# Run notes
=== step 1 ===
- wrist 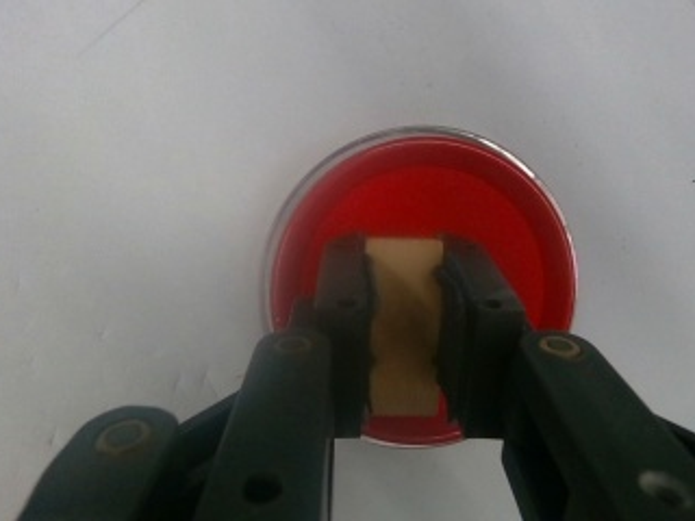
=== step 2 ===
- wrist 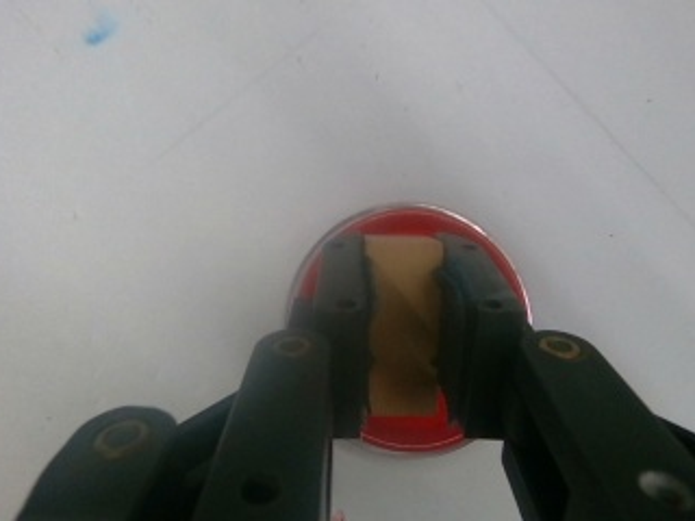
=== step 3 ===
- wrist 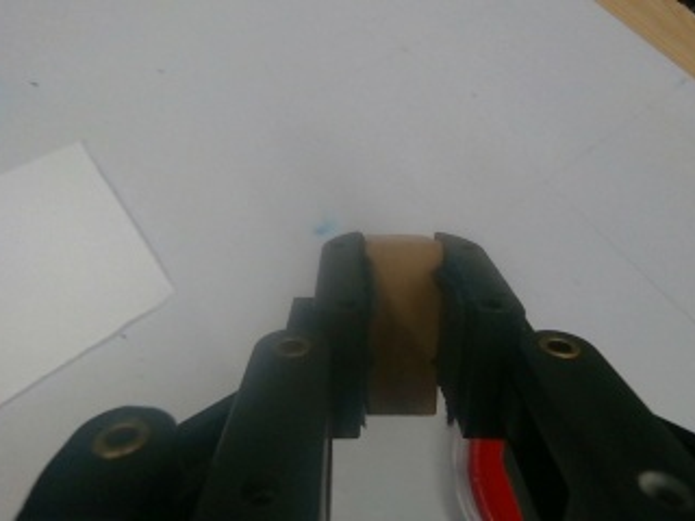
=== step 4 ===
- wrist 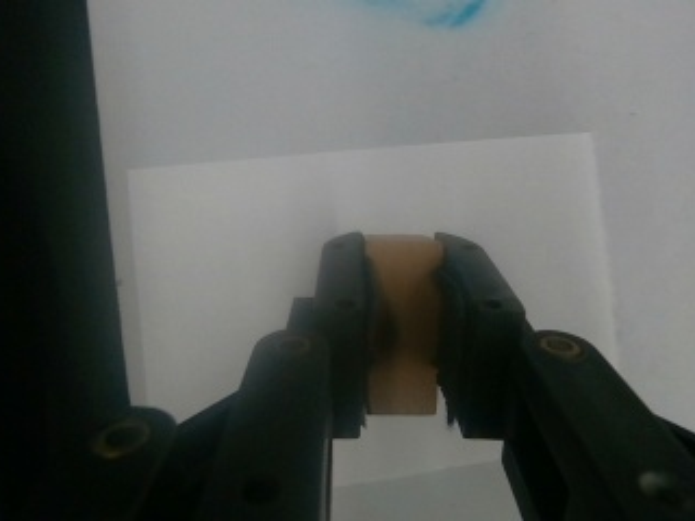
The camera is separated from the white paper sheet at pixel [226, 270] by 15 cm.
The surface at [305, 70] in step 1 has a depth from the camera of 12 cm.
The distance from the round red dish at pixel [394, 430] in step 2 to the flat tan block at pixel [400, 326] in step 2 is 6 cm.
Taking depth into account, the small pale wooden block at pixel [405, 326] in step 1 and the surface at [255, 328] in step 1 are 5 cm apart.
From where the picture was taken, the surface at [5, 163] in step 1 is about 12 cm away.
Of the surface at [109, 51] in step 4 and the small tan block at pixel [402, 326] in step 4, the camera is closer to the small tan block at pixel [402, 326] in step 4.
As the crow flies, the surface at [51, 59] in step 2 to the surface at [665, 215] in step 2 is 23 cm.
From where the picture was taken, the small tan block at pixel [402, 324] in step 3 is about 10 cm away.
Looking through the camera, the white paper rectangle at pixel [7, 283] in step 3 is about 20 cm away.
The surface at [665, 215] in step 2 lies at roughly 18 cm from the camera.
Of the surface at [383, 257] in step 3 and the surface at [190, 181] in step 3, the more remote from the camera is the surface at [190, 181] in step 3.
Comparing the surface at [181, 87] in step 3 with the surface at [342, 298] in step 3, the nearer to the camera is the surface at [342, 298] in step 3.
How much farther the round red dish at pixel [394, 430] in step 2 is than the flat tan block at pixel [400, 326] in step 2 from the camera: 4 cm.
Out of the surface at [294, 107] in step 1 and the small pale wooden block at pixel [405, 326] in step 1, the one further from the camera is the surface at [294, 107] in step 1.
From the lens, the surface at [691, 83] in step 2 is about 19 cm away.
